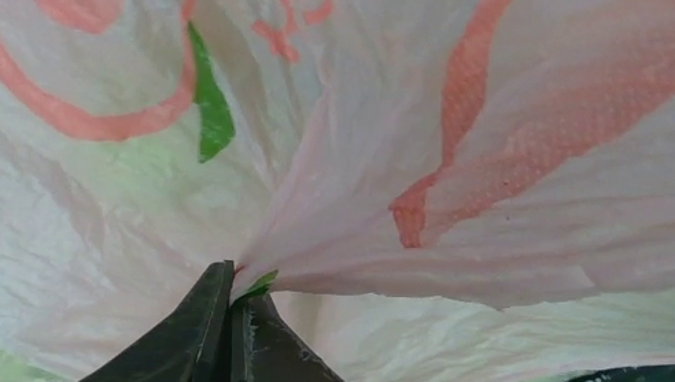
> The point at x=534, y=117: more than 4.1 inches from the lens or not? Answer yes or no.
Yes
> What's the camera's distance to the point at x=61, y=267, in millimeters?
235 millimeters, roughly.
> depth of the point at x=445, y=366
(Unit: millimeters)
Close to 232 millimeters.
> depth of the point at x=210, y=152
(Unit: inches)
Roughly 9.0 inches from the viewpoint.
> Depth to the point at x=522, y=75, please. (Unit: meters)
About 0.188 meters.
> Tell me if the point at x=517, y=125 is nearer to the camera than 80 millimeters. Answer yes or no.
No
